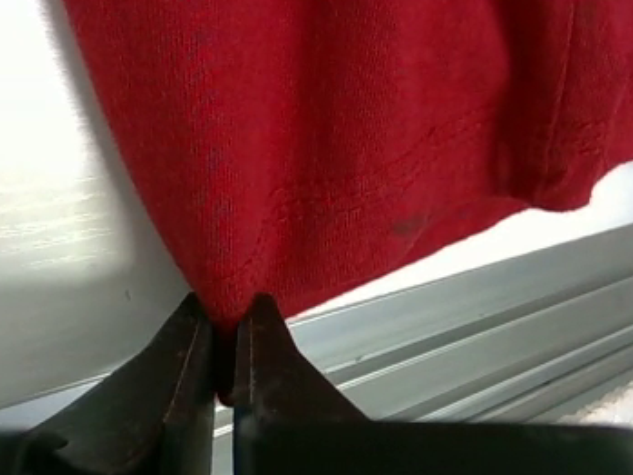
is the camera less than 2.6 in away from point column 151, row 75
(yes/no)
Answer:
No.
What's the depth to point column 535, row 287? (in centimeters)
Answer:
Its depth is about 23.7 cm.
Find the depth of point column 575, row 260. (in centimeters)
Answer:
24.9 cm.
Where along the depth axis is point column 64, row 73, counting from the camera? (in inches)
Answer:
Roughly 4.3 in.
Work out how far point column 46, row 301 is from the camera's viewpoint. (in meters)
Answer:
That's 0.125 m.
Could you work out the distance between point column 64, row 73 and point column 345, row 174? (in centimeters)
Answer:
roughly 6.5 cm
